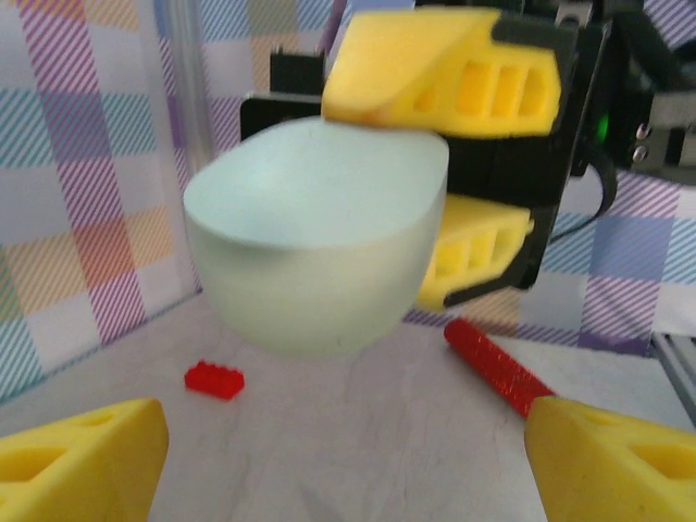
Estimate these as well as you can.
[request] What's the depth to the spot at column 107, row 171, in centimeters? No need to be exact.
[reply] approx. 62 centimeters
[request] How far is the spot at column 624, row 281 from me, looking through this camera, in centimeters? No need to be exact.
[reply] approx. 59 centimeters
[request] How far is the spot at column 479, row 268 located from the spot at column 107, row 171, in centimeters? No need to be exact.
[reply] approx. 64 centimeters
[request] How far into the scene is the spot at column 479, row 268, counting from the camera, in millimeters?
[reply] approx. 118 millimeters
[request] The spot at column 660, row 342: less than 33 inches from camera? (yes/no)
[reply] yes
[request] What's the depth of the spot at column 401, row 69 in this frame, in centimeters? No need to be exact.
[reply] approx. 9 centimeters
